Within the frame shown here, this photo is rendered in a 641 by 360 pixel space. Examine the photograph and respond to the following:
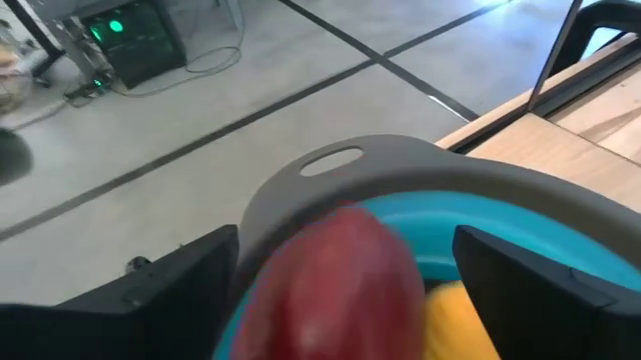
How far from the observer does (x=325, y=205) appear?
0.154 meters

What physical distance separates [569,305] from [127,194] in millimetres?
1838

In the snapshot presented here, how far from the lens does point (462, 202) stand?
6.19 inches

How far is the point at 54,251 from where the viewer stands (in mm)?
1433

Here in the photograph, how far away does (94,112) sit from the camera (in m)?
2.143

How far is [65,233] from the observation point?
4.899ft

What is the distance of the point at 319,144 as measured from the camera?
1.617 meters

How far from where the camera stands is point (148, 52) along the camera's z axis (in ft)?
7.404

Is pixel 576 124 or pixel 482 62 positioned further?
pixel 482 62

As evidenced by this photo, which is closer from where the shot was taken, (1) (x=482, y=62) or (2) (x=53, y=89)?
(1) (x=482, y=62)

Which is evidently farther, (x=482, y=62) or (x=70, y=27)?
(x=70, y=27)

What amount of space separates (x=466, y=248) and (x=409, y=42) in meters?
2.321

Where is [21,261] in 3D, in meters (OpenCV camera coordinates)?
(-1.338, 0.348, 1.427)

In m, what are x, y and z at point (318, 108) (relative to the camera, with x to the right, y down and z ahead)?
(-0.019, -0.417, 1.810)

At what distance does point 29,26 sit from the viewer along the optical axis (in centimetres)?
233.4

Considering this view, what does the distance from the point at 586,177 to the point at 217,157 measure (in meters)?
1.615

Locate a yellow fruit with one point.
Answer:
[456, 320]

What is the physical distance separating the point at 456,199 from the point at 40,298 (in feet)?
5.601

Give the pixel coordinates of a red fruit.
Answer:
(336, 285)
